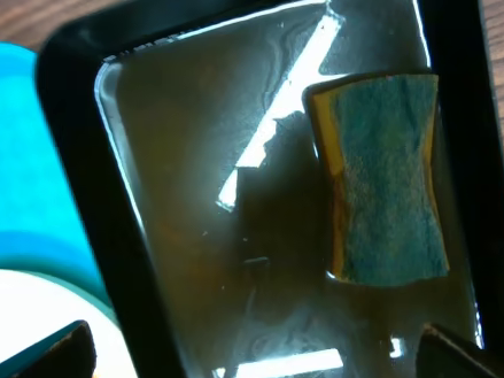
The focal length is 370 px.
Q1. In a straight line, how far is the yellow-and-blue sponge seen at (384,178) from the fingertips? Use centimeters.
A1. 10.4 centimeters

